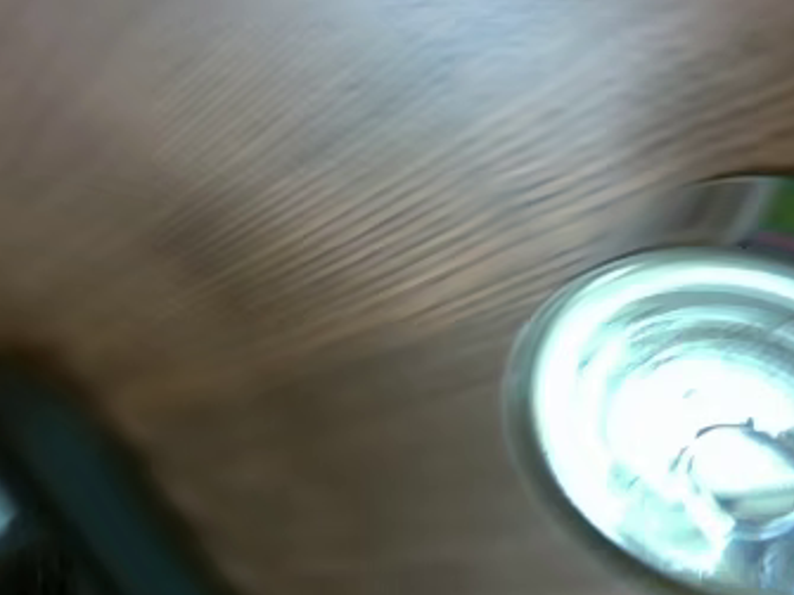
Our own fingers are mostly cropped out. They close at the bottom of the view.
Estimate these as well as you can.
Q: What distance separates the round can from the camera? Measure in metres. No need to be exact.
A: 0.11
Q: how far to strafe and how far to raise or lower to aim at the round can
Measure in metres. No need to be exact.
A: 0.04 to the right, 0.01 up
